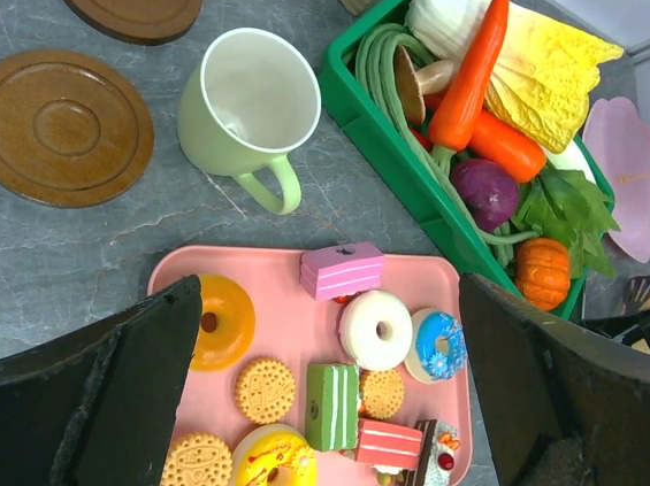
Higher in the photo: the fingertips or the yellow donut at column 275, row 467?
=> the fingertips
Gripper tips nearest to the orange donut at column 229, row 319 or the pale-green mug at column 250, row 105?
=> the orange donut
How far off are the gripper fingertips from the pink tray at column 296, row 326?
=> roughly 23.6 centimetres
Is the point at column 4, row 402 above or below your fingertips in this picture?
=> below
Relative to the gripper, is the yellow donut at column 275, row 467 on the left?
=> yes
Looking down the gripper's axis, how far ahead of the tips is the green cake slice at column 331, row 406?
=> roughly 4.2 centimetres
